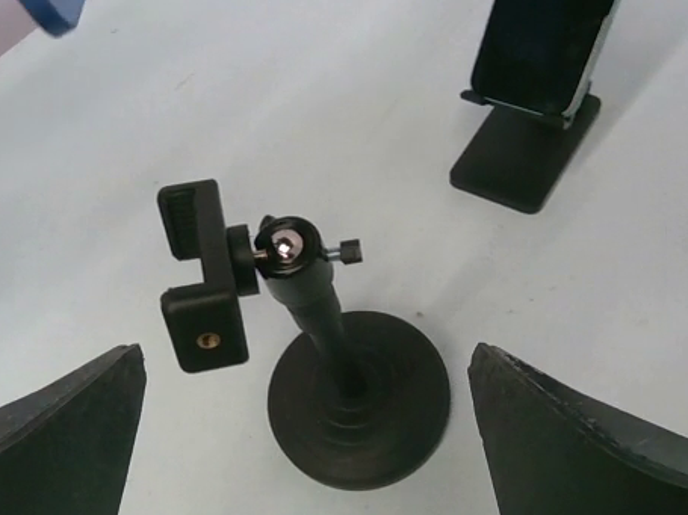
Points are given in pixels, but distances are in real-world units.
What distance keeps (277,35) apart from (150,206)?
0.705 feet

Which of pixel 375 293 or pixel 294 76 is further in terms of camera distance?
pixel 294 76

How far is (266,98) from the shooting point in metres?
0.532

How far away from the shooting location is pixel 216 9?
2.038 feet

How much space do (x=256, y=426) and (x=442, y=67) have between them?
1.091 feet

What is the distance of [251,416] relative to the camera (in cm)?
37.4

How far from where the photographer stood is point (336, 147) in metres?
0.485

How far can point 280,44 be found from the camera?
0.570 m

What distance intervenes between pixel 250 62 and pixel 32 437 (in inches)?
20.60

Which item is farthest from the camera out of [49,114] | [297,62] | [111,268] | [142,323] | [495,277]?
[49,114]

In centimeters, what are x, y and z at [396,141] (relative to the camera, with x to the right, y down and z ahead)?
(4.1, -9.1, 47.6)

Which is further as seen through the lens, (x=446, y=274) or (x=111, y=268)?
(x=111, y=268)

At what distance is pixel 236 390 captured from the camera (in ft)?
1.266

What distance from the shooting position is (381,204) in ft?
1.461

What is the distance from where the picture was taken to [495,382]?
13.0 centimetres

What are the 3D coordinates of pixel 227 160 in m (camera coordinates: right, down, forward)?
(-0.099, -0.081, 0.499)

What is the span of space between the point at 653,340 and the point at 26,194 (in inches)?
20.30

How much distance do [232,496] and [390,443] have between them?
10.3 centimetres

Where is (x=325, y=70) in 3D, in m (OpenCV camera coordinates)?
(-0.017, -0.167, 0.537)

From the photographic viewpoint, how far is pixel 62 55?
635mm

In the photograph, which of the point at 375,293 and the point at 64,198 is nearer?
the point at 375,293

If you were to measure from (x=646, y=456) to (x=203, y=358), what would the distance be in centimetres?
14.5

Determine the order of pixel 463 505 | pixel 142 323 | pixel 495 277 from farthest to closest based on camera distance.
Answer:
pixel 142 323
pixel 495 277
pixel 463 505
